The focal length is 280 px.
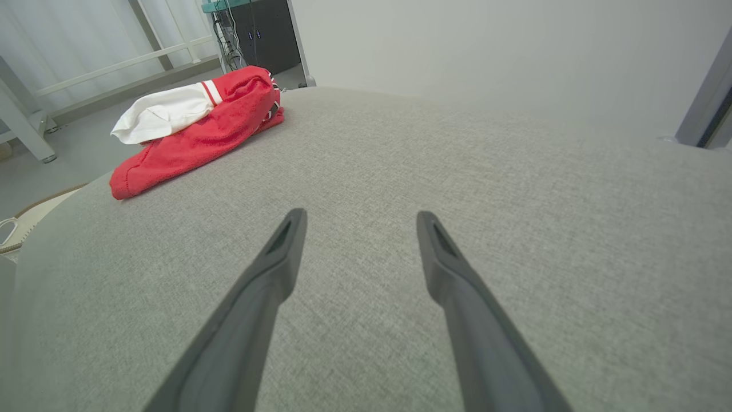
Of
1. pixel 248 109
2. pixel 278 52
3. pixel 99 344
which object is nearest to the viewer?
pixel 99 344

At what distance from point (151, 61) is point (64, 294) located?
262.0 centimetres

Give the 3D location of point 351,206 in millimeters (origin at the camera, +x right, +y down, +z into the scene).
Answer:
(-10, 2, 213)

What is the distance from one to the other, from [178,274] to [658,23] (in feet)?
2.171

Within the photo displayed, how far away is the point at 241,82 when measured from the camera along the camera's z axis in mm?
329

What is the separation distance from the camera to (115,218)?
252 mm

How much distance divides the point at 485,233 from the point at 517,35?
517 millimetres

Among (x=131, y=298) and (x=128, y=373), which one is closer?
(x=128, y=373)

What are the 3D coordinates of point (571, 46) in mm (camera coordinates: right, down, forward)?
(353, -268, 464)

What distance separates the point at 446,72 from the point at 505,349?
2.307 feet

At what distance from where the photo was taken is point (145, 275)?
0.629 feet

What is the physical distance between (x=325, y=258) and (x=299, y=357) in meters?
0.059

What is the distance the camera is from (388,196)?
0.713 feet

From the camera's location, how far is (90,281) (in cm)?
19.7

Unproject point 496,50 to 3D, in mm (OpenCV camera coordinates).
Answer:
(263, -305, 550)

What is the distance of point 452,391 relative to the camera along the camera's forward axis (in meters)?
0.114

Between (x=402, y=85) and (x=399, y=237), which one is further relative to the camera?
(x=402, y=85)

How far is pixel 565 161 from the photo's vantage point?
0.748 feet

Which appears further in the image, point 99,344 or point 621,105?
point 621,105

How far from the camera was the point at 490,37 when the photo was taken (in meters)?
0.545

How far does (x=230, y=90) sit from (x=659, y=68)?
61.9cm

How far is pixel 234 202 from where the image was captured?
23.9cm

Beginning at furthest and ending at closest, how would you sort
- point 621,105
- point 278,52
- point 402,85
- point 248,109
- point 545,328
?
point 278,52 > point 402,85 > point 621,105 > point 248,109 > point 545,328
